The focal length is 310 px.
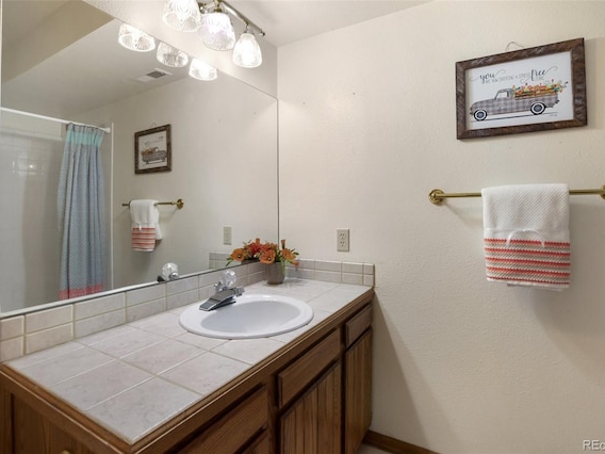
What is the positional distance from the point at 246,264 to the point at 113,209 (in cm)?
72

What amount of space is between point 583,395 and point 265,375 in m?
1.25

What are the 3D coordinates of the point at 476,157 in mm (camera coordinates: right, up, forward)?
(751, 300, 1332)

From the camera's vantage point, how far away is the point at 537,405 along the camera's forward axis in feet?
4.08

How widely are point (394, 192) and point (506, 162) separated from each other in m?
0.47

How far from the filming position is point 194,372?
30.0 inches

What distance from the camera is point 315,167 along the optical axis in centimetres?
172

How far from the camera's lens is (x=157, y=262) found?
128 cm

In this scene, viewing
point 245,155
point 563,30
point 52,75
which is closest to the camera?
point 52,75

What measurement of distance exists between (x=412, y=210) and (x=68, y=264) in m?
1.35

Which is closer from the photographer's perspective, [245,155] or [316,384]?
[316,384]

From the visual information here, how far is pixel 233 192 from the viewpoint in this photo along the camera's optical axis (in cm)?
171

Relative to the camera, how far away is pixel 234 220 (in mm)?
1700

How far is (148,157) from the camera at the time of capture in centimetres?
126

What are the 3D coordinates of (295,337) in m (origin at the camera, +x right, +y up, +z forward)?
(-0.02, -0.34, 0.97)

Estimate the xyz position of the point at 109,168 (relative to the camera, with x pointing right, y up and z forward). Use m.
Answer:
(-0.68, 0.20, 1.13)

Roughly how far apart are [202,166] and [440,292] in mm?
1262

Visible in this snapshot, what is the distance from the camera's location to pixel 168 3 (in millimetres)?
1140

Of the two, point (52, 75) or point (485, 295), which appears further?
point (485, 295)

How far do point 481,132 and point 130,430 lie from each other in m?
1.50

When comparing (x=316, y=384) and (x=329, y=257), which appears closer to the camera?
(x=316, y=384)

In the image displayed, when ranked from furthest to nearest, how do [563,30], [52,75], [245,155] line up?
[245,155] > [563,30] > [52,75]

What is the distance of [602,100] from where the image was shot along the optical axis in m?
1.12
